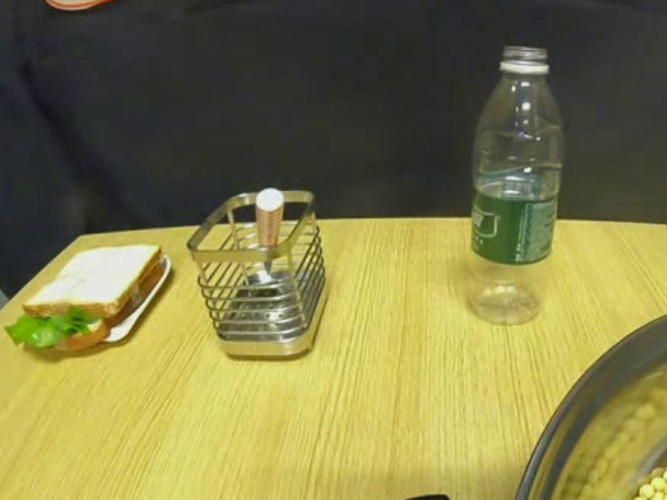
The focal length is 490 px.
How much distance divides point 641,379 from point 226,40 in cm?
56.3

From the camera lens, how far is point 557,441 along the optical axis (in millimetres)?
107

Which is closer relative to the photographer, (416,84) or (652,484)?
(652,484)

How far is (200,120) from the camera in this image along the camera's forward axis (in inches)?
22.94

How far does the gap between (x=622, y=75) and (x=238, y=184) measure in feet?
1.608

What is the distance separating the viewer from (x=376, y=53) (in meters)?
0.508

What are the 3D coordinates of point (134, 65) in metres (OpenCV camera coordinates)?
(-0.263, -0.267, 0.539)

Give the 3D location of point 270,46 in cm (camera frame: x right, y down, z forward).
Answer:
(-8.5, -26.9, 51.9)

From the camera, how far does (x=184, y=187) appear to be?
0.632 metres

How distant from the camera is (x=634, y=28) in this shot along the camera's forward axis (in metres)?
0.414

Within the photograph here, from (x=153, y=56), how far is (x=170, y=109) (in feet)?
0.276

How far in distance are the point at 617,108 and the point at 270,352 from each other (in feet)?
1.581

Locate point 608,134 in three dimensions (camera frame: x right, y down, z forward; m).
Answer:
(0.314, -0.170, 0.496)

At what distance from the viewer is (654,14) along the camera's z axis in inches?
15.60

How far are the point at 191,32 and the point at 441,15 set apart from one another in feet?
0.948

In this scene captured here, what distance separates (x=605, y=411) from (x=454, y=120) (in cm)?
48.2

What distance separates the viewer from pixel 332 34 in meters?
0.500

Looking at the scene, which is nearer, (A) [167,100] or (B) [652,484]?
(B) [652,484]

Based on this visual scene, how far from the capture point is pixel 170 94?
56.4 cm

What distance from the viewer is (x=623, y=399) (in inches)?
5.00
